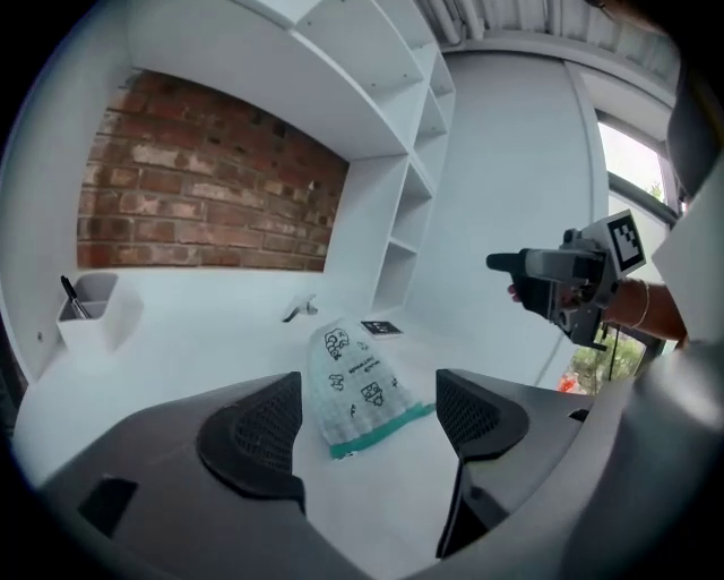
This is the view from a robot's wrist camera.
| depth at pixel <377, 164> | 0.465 meters |
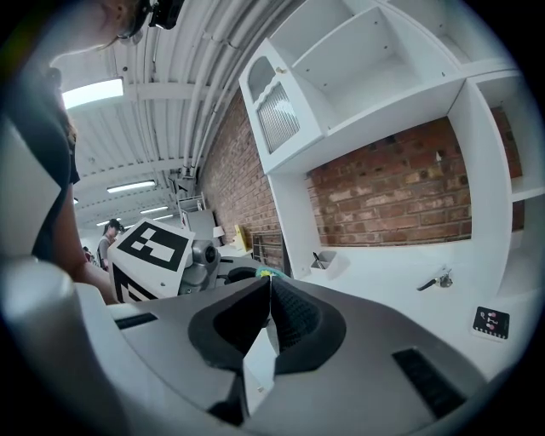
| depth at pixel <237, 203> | 1.590 meters |
